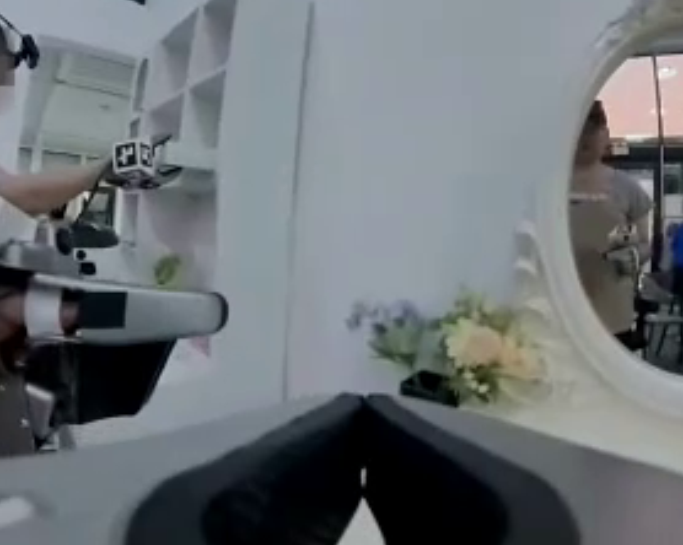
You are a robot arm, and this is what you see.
Query: Along the viewing direction, how far away is the spot at (x=308, y=271), in centimetres? Leave out the unit.
Result: 108.7
Query: The spot at (x=168, y=219) is how far from the camera, in centimetres? Leave out the unit.
Result: 149.9
Query: Tell me the distance between the spot at (x=308, y=271) and the spot at (x=475, y=18). Measure in centimetres. Leave out the unit.
Result: 80.0
Query: From where this photo was taken, how far away is the spot at (x=558, y=121), in centimetres? Leave out the unit.
Result: 55.5
Query: What's the depth of the spot at (x=475, y=18) in this frame, in centimetres? Leave out the unit.
Result: 67.8
Query: Distance of the spot at (x=386, y=62) relative to the spot at (x=578, y=175), in centimetres? Leave out the unit.
Result: 57.0
Query: Measure the straight-line distance from the spot at (x=296, y=340) to the spot at (x=168, y=219). Measure in centimetres. Leave out the unit.
Result: 81.8
Query: How far does the spot at (x=386, y=62) lie from the point of view of this shot, in centimetres? Leave out the unit.
Result: 85.8
